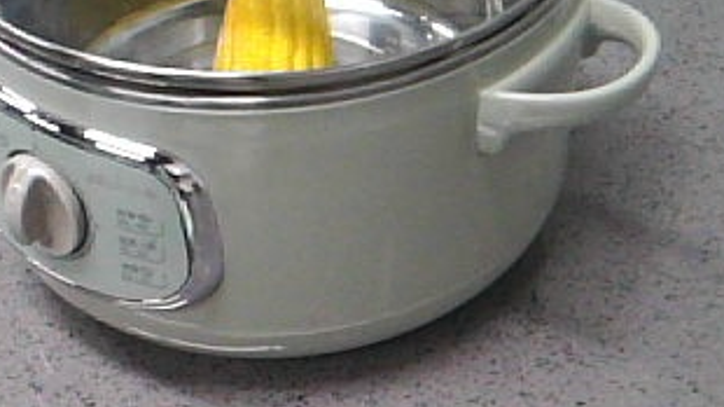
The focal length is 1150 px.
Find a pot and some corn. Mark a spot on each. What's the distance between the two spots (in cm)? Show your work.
Pot: at (286, 211), depth ≈ 37.3 cm
Corn: at (274, 29), depth ≈ 45.9 cm
Gap across the image ≈ 7.6 cm
Depth gap = 45.9 - 37.3 = 8.6 cm
Straight-line distance = √(gap across the image² + depth gap²) = √(7.6² + 8.6²) = 11.5 cm
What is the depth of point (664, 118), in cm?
55.0
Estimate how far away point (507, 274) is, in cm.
47.8
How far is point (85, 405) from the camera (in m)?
0.442
